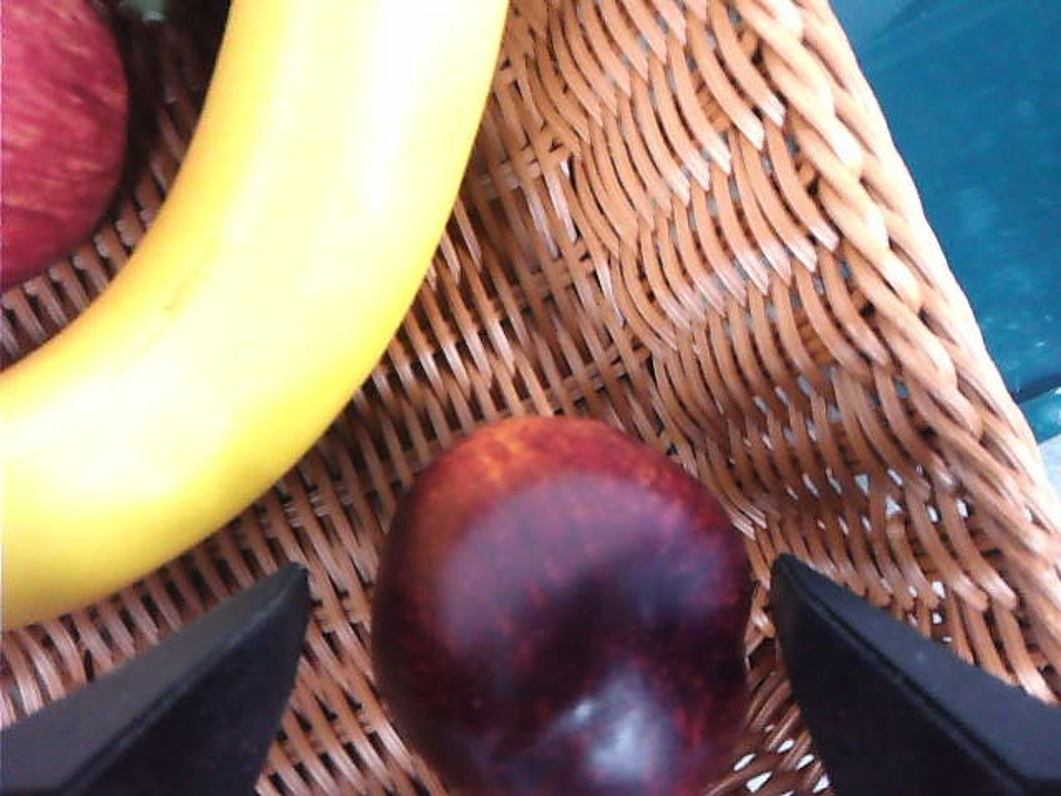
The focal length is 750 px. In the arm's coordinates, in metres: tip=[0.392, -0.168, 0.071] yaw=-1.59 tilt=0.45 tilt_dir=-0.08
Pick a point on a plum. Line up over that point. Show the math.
Plum: at (566, 606)
Where the gripper would land: (549, 580)
Offset right in the picture ≈ 0.002 m
Offset up in the picture ≈ 0.000 m
Picture right, in the arm's axes = (cos(yaw), sin(yaw)) = (cos(-1.59), sin(-1.59)) = (-0.019, -1.000)
Picture up, in the arm's axes = (-sin(yaw), cos(yaw)) = (1.000, -0.019)
Move = offset right × picture right + offset up × picture up = 0.002 × (-0.019, -1.000) + 0.000 × (1.000, -0.019) = (0.000, -0.002) m
New position = tip + move = (0.392, -0.168) + (0.000, -0.002) = (0.392, -0.170) m
Length of the move = √(0.000² + (-0.002)²) = 0.002 m
Lined up already (within 0.02 m)? 0.002 < 0.02, so yes
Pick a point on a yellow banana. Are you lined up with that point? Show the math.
Yellow banana: at (247, 281)
Where the gripper would land: (549, 580)
Offset right in the picture ≈ -0.045 m
Offset up in the picture ≈ 0.046 m
Picture right, in the arm's axes = (cos(yaw), sin(yaw)) = (cos(-1.59), sin(-1.59)) = (-0.019, -1.000)
Picture up, in the arm's axes = (-sin(yaw), cos(yaw)) = (1.000, -0.019)
Move = offset right × picture right + offset up × picture up = -0.045 × (-0.019, -1.000) + 0.046 × (1.000, -0.019) = (0.047, 0.044) m
New position = tip + move = (0.392, -0.168) + (0.047, 0.044) = (0.439, -0.124) m
Length of the move = √(0.047² + 0.044²) = 0.064 m
Lined up (within 0.02 m)? 0.064 ≥ 0.02, so no
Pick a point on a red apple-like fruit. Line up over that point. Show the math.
Red apple-like fruit: at (52, 135)
Where the gripper would land: (549, 580)
Offset right in the picture ≈ -0.073 m
Offset up in the picture ≈ 0.068 m
Picture right, in the arm's axes = (cos(yaw), sin(yaw)) = (cos(-1.59), sin(-1.59)) = (-0.019, -1.000)
Picture up, in the arm's axes = (-sin(yaw), cos(yaw)) = (1.000, -0.019)
Move = offset right × picture right + offset up × picture up = -0.073 × (-0.019, -1.000) + 0.068 × (1.000, -0.019) = (0.069, 0.072) m
New position = tip + move = (0.392, -0.168) + (0.069, 0.072) = (0.461, -0.096) m
Length of the move = √(0.069² + 0.072²) = 0.100 m
Lined up already (within 0.02 m)? 0.100 ≥ 0.02, so no
